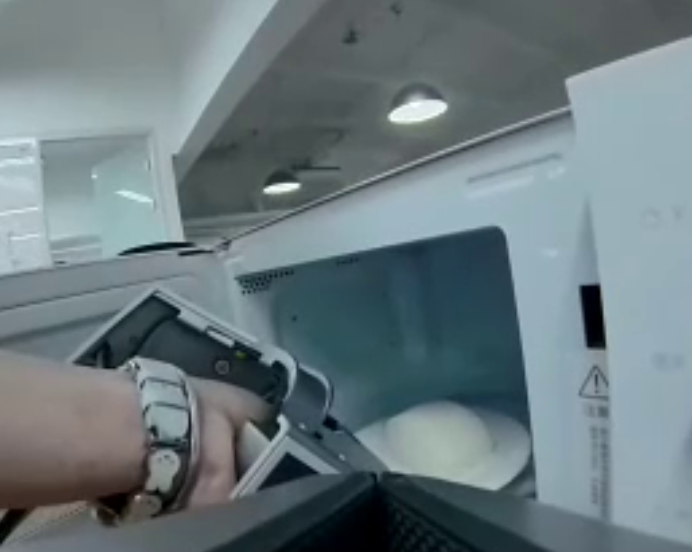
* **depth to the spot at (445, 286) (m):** 0.51
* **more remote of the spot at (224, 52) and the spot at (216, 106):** spot at (216, 106)
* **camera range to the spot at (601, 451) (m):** 0.12
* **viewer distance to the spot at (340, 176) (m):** 6.22
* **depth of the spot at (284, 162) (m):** 5.94
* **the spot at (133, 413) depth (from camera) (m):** 0.13
